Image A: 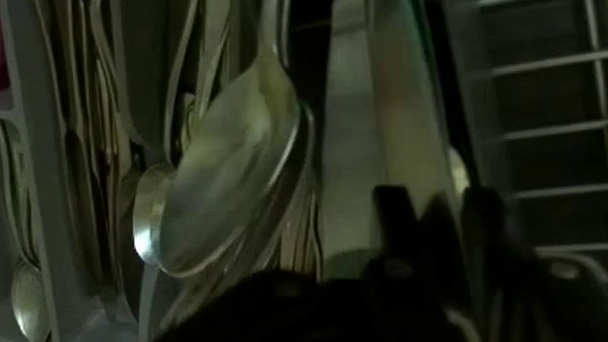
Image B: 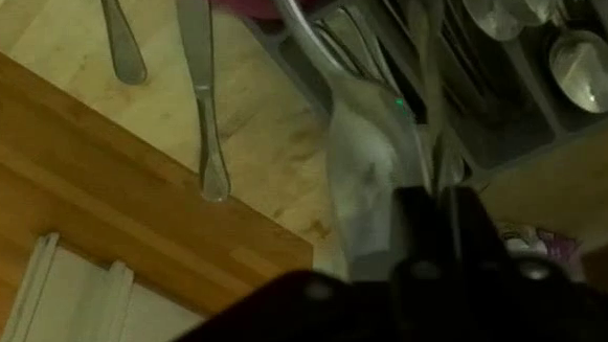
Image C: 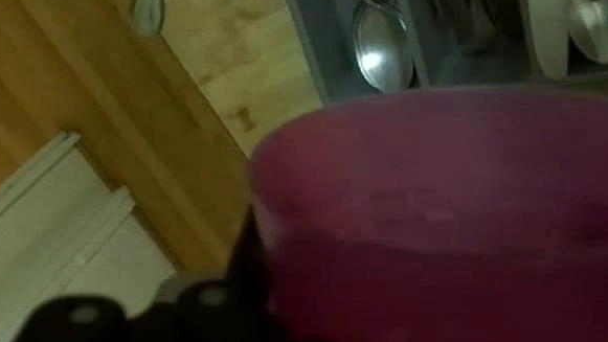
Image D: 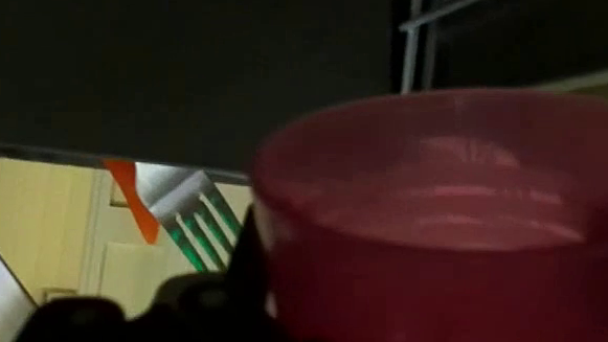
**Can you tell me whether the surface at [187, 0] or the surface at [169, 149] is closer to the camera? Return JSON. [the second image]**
{"estimate": "surface at [187, 0]"}

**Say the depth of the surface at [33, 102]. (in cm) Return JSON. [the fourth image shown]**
{"estimate_cm": 28.4}

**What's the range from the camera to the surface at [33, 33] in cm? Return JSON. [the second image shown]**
{"estimate_cm": 54.7}

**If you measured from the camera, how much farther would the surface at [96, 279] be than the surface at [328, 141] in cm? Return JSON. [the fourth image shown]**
{"estimate_cm": 170.1}

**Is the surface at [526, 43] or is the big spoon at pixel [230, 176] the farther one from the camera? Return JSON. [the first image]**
{"estimate": "surface at [526, 43]"}

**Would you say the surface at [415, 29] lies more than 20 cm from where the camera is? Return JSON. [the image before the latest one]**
{"estimate": true}

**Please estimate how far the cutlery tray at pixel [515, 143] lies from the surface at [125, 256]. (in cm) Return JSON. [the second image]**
{"estimate_cm": 164.1}

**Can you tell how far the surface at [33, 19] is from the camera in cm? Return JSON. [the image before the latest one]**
{"estimate_cm": 179.9}

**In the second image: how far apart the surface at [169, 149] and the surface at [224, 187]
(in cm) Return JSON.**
{"estimate_cm": 5.5}

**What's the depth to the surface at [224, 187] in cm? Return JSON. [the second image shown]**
{"estimate_cm": 63.5}

